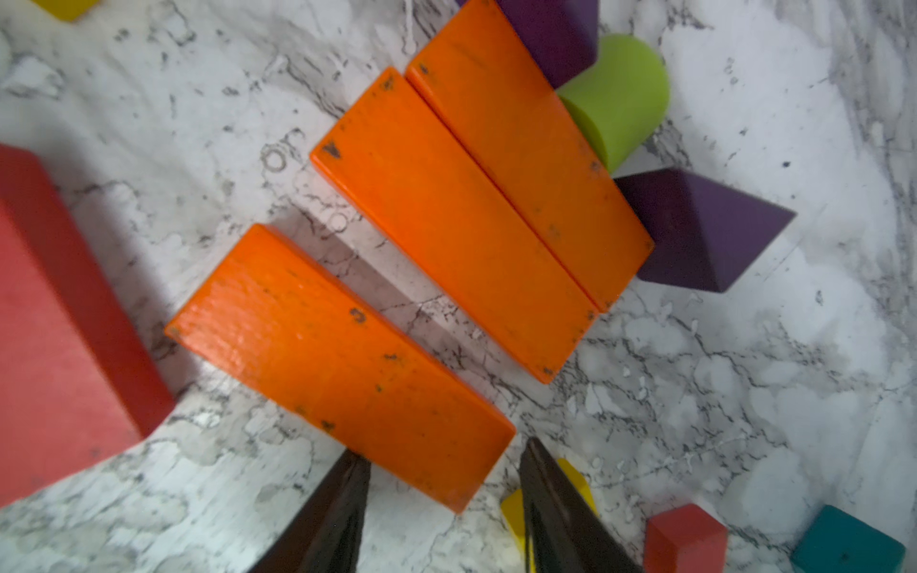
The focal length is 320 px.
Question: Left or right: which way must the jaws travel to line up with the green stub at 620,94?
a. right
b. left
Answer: a. right

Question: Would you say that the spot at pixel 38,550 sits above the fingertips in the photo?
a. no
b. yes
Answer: a. no

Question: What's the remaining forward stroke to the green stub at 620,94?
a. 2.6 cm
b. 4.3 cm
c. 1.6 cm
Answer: b. 4.3 cm

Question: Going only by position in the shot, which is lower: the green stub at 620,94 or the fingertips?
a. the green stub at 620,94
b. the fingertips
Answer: b. the fingertips

